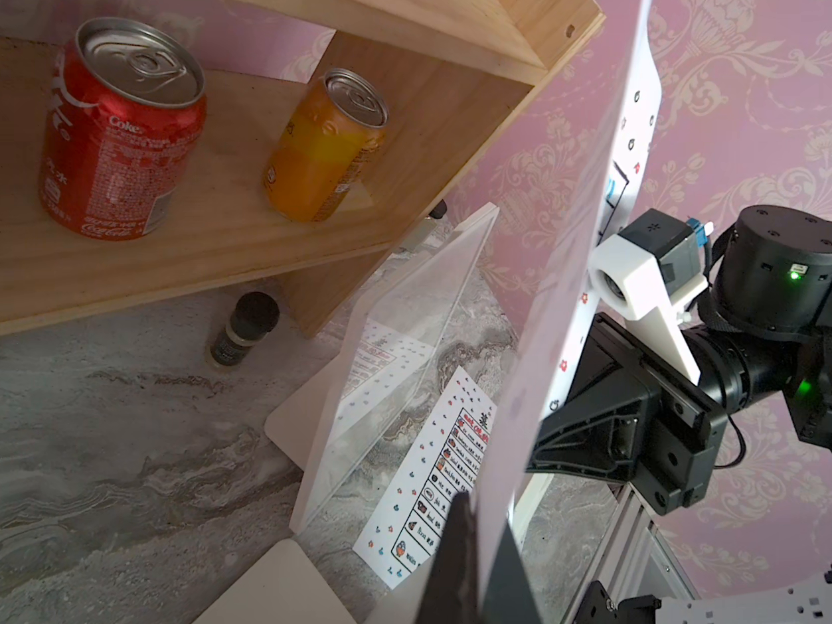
Starting at the orange can seen at column 332, row 138 and applying the offset to the red can seen at column 129, row 102 twice, on which side of the red can seen at column 129, row 102 do you land, right or left?
Answer: left
If the two objects switched spots, which would shift left in the camera's view, the red can seen at column 129, row 102 or the orange can seen at column 332, row 138?
Answer: the orange can
Suppose the image is mirrored top-to-bottom; is the red can seen at column 129, row 102 then positioned lower in it than the small dark bottle seen at column 253, row 318?
Answer: yes
